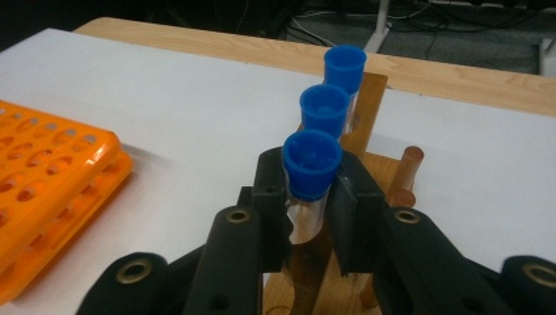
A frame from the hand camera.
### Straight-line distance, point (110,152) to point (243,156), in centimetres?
Around 10.2 cm

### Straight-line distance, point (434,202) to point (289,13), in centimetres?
Around 176.7 cm

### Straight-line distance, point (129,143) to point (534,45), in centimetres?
Around 182.8 cm

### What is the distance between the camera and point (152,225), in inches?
Around 8.5 in

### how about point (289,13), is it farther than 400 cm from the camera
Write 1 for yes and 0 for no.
0

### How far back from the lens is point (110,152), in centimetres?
Around 21.0 cm

